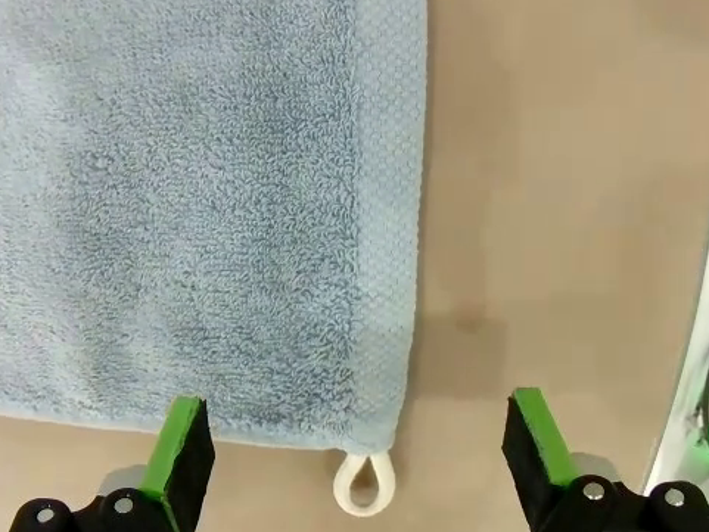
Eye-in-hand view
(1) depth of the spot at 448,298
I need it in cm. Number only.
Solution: 15.7
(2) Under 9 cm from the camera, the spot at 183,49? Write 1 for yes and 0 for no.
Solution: 0
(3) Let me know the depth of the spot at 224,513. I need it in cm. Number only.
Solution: 18.8
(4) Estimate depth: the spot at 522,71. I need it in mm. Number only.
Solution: 135
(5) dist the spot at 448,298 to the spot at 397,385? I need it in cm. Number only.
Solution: 3.3
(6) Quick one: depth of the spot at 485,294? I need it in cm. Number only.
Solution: 15.7
